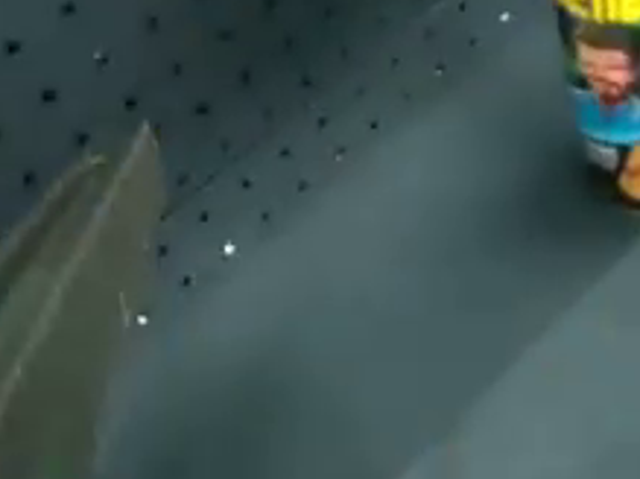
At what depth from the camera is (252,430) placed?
41.4 cm

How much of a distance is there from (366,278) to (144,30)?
14.6 centimetres

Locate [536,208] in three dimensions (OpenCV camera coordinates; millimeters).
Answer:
(101, -14, 432)

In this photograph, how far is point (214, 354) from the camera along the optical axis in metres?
0.452

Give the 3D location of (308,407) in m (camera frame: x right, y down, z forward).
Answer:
(-0.003, 0.071, 0.410)

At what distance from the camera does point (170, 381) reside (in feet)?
1.483

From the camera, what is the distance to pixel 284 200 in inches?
18.98

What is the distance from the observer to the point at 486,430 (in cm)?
36.7

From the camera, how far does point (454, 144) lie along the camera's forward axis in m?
0.480

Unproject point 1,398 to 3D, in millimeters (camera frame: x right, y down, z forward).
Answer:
(-27, 13, 86)

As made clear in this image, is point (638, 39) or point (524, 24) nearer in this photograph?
point (638, 39)

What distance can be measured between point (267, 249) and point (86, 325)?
1.244 feet

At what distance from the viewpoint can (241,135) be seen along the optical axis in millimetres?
453

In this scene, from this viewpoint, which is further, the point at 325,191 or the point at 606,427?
the point at 325,191

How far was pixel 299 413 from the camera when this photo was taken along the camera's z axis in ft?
1.343

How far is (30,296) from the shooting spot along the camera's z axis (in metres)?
0.098

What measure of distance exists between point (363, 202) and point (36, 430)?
0.391 m

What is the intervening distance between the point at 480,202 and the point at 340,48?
101 millimetres

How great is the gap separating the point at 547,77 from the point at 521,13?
0.053 meters

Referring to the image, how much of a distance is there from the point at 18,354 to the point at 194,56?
1.126ft
